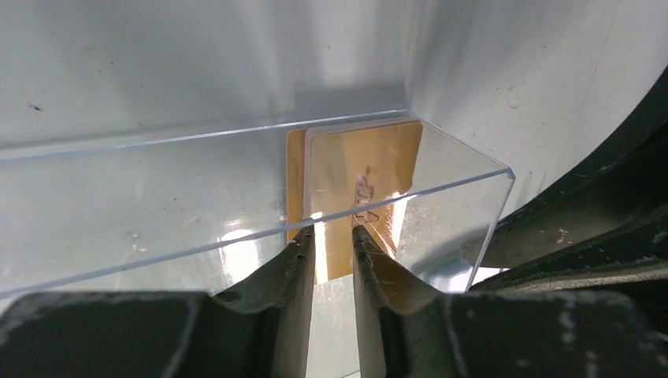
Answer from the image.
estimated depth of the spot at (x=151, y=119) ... 4.6 inches
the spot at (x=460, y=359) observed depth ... 1.2 inches
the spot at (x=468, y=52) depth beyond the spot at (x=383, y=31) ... 0.9 inches
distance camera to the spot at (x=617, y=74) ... 8.6 inches
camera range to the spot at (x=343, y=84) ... 5.5 inches
